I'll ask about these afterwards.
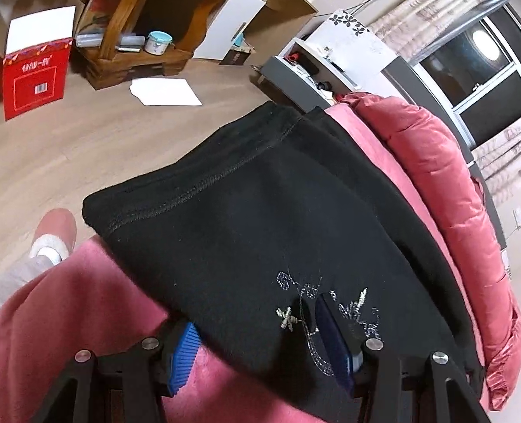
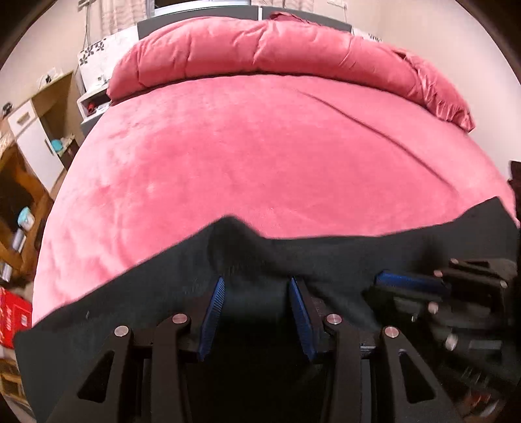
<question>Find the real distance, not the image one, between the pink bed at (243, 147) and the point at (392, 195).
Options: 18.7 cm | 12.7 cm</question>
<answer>18.7 cm</answer>
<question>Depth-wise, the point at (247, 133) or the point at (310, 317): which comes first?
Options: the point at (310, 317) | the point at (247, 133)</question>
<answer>the point at (310, 317)</answer>
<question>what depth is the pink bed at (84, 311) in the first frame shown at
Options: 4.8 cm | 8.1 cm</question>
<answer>8.1 cm</answer>
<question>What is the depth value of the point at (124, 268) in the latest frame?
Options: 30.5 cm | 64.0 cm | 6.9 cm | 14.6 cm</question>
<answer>14.6 cm</answer>
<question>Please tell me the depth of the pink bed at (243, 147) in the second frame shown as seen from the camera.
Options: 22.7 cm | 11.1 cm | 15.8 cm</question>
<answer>22.7 cm</answer>
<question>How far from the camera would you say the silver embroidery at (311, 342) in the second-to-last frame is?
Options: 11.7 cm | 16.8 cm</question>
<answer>11.7 cm</answer>
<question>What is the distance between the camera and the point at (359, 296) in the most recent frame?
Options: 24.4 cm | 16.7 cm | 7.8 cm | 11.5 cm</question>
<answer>11.5 cm</answer>
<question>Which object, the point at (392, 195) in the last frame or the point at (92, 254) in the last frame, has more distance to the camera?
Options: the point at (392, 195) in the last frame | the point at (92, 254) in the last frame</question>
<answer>the point at (392, 195) in the last frame</answer>
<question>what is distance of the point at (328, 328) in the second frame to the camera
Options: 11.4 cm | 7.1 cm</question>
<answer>7.1 cm</answer>
